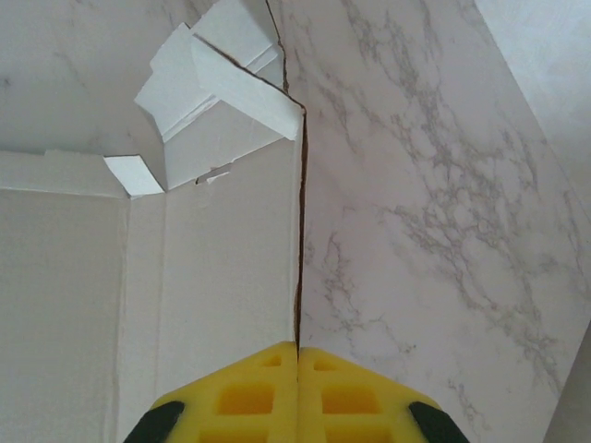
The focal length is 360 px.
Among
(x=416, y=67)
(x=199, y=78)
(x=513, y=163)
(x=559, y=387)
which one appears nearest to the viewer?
(x=199, y=78)

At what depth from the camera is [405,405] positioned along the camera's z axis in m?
0.062

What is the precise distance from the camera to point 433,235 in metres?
0.373

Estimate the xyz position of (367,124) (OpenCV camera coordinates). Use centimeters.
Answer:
(6.6, -9.3, 33.5)

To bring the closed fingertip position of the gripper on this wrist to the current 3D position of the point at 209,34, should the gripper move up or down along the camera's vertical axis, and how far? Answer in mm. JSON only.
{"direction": "up", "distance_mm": 105}

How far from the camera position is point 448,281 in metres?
0.382

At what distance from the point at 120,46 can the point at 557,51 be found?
1.465 feet

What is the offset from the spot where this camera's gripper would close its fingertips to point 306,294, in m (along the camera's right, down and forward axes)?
(0.008, 0.022, 0.205)

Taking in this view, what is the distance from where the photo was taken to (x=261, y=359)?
0.265 ft

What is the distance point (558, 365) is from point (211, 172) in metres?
0.543

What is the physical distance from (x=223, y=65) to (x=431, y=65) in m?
0.320

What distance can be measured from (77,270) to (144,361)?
6.6 cm

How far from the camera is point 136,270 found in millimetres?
222

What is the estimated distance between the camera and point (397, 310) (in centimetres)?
34.6

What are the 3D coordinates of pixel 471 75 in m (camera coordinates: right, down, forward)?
(0.200, -0.170, 0.410)

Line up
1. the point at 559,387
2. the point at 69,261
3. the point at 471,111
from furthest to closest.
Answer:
the point at 559,387 → the point at 471,111 → the point at 69,261

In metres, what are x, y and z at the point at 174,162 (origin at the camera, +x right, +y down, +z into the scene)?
(-0.066, -0.034, 0.199)

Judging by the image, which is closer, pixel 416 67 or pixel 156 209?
pixel 156 209

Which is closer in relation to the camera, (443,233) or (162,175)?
(162,175)

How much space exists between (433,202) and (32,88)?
1.128ft

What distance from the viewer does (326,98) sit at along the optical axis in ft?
1.030

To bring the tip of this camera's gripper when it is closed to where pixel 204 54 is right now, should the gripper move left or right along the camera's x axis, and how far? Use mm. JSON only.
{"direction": "left", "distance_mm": 35}

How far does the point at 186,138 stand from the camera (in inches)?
7.29

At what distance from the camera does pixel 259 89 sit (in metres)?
0.122

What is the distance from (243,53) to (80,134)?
0.152m

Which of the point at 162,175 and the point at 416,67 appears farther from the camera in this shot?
the point at 416,67

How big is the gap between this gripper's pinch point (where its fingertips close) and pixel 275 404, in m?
0.031
